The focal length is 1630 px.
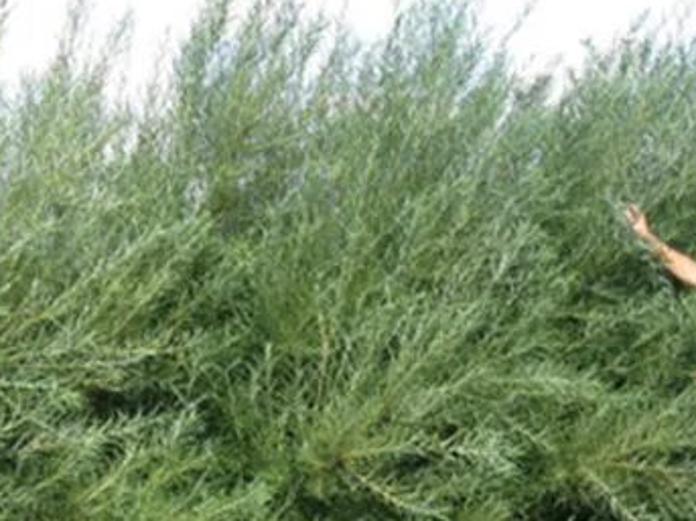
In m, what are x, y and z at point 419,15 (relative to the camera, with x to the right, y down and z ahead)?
(0.26, -0.91, 6.07)

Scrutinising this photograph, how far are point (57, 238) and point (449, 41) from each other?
74.3 inches

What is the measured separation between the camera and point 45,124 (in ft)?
15.7

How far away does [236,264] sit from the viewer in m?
5.32

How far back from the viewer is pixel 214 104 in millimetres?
5635

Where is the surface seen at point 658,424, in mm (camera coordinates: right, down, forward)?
(1140, 603, 5960)

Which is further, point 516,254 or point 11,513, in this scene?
point 516,254

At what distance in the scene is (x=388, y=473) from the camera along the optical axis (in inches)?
213

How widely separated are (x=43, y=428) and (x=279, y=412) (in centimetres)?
101

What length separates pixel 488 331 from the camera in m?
5.59

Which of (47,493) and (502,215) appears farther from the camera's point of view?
(502,215)

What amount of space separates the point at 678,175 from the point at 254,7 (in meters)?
1.91

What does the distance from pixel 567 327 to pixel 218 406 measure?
1.54 metres

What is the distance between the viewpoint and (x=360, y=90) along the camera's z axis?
234 inches

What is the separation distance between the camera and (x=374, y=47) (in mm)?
6012

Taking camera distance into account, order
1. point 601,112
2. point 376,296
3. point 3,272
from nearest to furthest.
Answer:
point 3,272 → point 376,296 → point 601,112

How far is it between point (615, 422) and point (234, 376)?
1459mm

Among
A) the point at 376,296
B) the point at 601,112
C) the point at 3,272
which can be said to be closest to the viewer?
the point at 3,272

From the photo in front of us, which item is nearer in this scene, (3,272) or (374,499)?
(3,272)

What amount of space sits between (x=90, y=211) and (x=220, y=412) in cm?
94

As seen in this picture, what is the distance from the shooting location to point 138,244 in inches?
182

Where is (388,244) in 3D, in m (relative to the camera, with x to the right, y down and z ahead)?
(0.14, -0.06, 5.60)

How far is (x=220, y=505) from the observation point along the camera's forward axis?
4916mm
